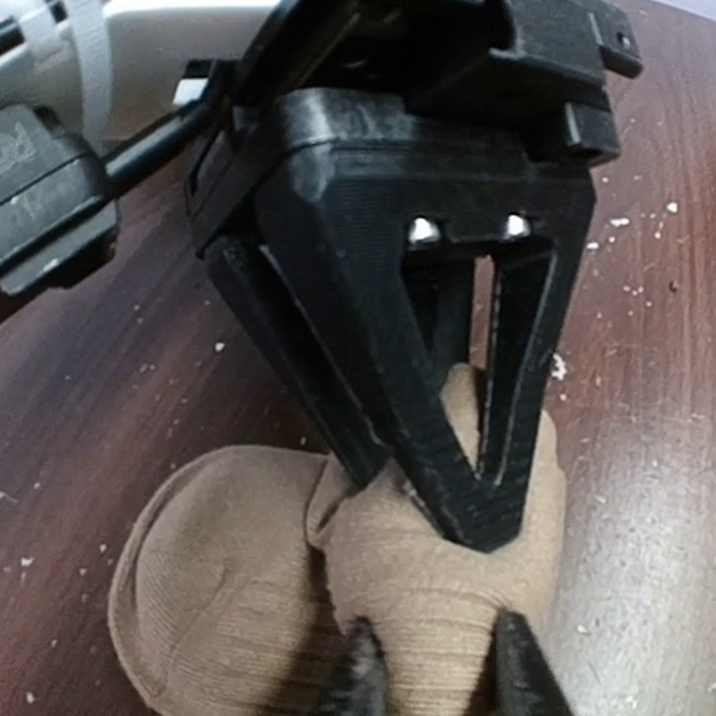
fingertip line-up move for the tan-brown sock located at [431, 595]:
Left: 0.1 centimetres / up: 1.5 centimetres.
